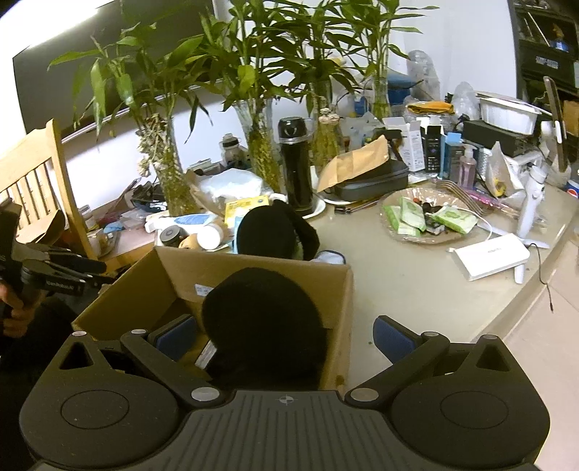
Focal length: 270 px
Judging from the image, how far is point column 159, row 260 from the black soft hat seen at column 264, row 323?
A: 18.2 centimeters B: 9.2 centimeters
A: 18.2 centimeters
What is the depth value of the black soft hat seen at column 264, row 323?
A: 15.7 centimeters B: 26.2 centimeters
B: 26.2 centimeters
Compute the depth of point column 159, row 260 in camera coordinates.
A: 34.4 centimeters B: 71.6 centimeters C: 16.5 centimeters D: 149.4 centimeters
A: 34.4 centimeters
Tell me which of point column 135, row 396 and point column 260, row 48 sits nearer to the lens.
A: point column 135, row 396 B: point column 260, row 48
A: point column 135, row 396
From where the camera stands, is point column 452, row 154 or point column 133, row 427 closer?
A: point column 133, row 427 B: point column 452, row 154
A: point column 133, row 427
